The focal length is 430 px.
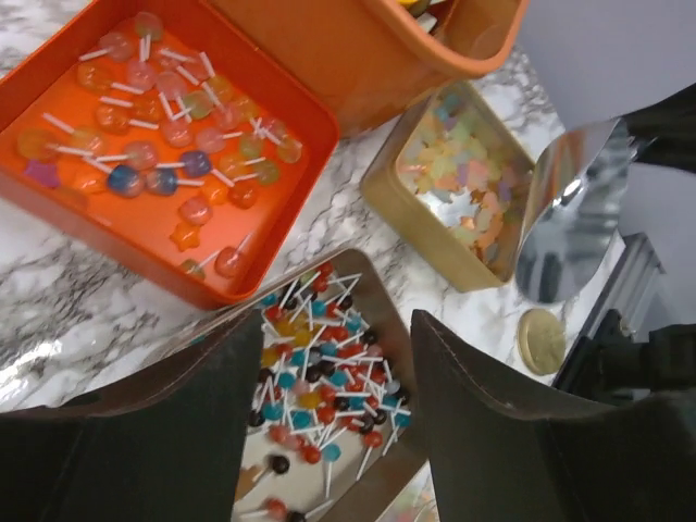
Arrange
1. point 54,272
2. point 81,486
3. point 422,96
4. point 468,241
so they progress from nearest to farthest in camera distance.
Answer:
point 81,486 < point 54,272 < point 422,96 < point 468,241

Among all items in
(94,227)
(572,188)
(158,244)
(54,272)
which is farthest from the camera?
(158,244)

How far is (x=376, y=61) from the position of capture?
0.959 ft

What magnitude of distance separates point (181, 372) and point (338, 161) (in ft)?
1.17

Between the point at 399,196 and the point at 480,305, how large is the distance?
0.18m

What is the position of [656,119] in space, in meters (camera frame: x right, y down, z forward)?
(0.164, -0.079, 0.226)

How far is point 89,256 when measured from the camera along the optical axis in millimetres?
286

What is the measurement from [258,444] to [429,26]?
45.1 centimetres

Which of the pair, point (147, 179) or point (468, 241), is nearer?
point (147, 179)

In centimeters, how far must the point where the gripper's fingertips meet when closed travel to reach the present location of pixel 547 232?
11.5

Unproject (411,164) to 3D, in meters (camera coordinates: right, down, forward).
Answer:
(0.065, -0.108, 0.455)

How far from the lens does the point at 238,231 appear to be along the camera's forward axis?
1.137 ft

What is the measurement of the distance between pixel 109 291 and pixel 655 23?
0.76 m

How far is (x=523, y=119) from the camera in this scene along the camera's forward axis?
0.63 meters

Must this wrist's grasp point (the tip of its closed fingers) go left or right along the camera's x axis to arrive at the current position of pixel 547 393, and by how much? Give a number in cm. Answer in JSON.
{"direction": "right", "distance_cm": 4.2}

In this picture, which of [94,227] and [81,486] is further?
[94,227]

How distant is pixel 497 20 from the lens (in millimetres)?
358

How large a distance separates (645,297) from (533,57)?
457 millimetres

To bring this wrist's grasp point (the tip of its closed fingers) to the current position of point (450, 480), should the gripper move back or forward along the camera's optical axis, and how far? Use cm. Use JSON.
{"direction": "back", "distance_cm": 6.1}

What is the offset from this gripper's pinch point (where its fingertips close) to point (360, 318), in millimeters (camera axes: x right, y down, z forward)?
(15, 28, 238)

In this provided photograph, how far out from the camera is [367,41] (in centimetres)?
28.1

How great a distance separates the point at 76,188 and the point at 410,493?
0.37 meters

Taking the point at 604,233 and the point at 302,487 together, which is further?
the point at 302,487

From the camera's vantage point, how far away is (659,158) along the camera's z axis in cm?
23.0

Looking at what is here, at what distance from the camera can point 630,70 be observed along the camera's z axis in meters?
0.64

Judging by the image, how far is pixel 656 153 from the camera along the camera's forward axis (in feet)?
0.76

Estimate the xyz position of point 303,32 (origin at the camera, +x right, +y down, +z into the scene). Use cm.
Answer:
(-3.3, -16.4, 29.6)
